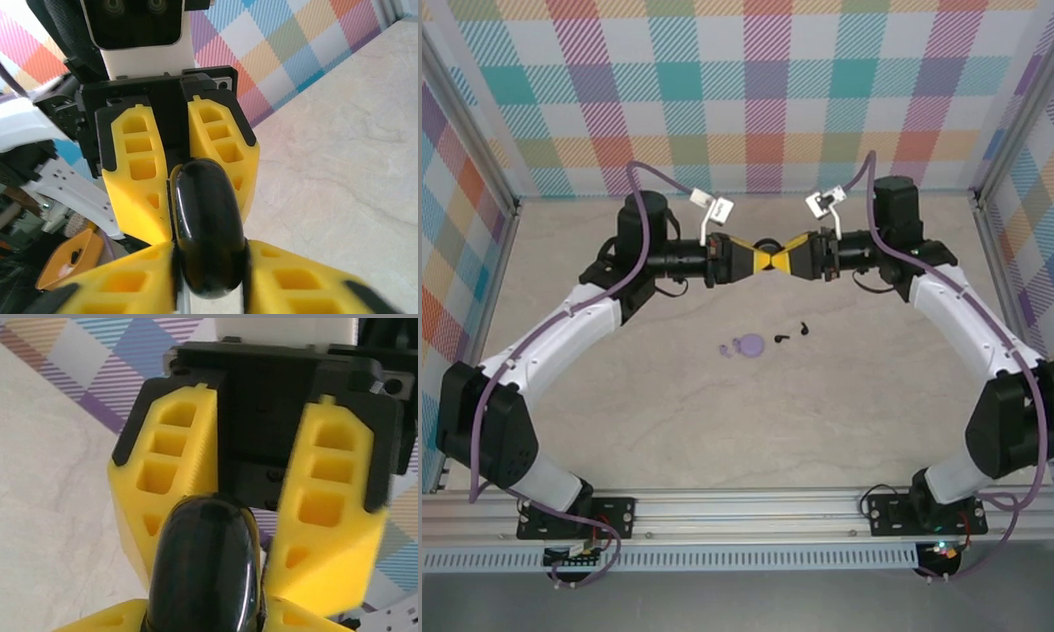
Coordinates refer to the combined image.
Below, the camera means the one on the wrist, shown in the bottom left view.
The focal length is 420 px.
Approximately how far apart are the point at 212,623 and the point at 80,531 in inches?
18.32

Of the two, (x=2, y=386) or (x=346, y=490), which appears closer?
(x=346, y=490)

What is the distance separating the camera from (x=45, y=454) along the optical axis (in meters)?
0.55

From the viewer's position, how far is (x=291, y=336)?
154 millimetres

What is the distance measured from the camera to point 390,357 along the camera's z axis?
0.470ft

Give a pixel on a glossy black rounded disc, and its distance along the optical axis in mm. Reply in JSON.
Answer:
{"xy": [201, 583], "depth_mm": 68}

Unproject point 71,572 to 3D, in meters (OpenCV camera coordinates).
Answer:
(-0.151, 0.107, 0.456)

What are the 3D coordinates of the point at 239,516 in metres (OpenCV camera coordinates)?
(0.005, 0.007, 0.076)

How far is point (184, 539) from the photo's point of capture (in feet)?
0.24

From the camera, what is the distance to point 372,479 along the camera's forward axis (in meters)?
0.11

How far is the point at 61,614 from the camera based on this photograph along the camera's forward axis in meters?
0.42

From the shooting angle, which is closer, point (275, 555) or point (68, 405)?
point (275, 555)

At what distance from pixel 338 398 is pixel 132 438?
2.43 inches

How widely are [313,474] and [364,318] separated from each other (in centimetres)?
15.2

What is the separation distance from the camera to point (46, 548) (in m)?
0.46

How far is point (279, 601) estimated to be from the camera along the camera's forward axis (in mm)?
85

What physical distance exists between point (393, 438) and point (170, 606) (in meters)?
0.08

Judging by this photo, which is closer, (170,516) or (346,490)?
(170,516)
